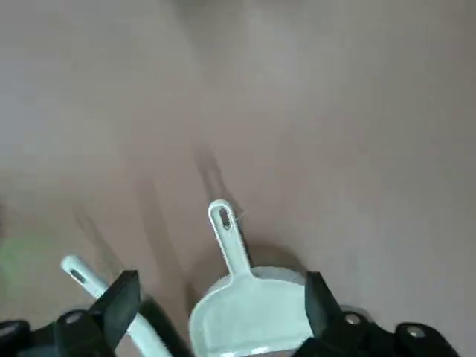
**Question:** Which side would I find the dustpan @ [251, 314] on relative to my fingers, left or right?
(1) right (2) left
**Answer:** (1)

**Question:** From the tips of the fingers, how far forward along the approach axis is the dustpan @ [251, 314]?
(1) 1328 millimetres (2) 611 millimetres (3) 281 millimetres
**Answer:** (3)

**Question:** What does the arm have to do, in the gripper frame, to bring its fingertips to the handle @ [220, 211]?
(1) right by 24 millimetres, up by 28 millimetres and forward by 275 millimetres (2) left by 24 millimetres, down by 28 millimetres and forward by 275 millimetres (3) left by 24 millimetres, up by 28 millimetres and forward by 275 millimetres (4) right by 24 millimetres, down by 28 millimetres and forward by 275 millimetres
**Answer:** (2)

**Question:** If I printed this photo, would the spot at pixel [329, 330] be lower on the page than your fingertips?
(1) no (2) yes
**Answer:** (2)

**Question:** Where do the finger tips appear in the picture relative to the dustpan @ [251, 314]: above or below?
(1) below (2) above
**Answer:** (2)

